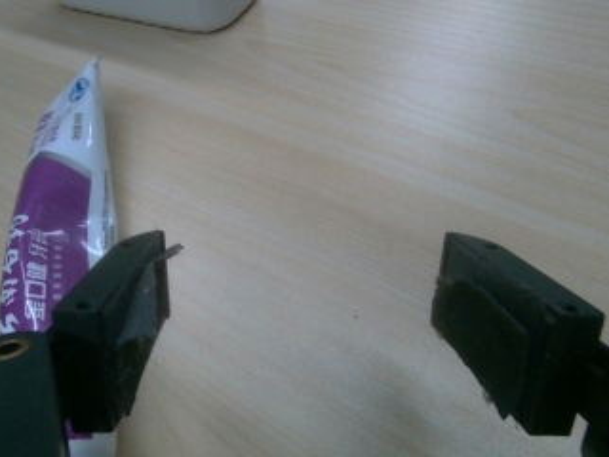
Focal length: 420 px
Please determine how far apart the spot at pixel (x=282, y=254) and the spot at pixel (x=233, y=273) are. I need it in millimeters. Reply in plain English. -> The distance is about 20 mm.
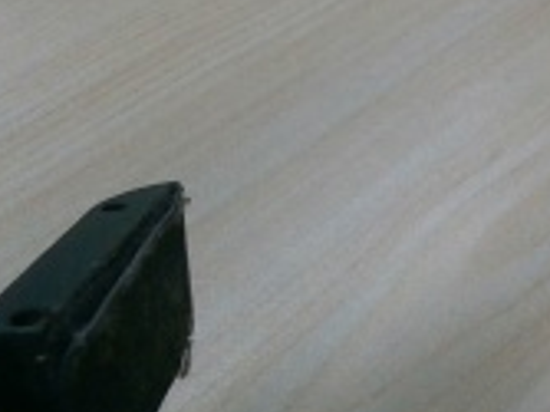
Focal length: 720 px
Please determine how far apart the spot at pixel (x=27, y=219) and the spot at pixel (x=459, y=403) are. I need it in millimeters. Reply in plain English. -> The distance is about 90 mm.
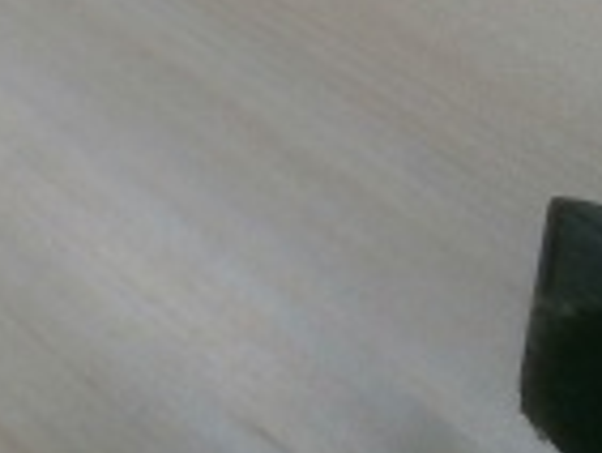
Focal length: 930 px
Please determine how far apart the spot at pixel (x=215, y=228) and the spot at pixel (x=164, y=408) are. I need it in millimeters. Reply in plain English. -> The distance is about 29 mm.
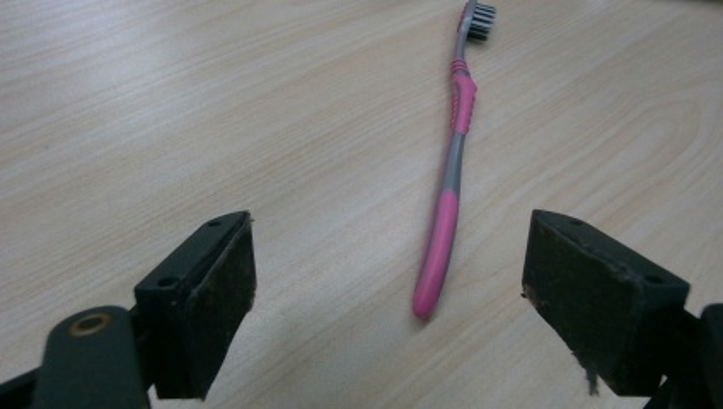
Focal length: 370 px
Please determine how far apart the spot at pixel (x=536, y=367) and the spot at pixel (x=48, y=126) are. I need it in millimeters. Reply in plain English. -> The distance is about 217 mm.
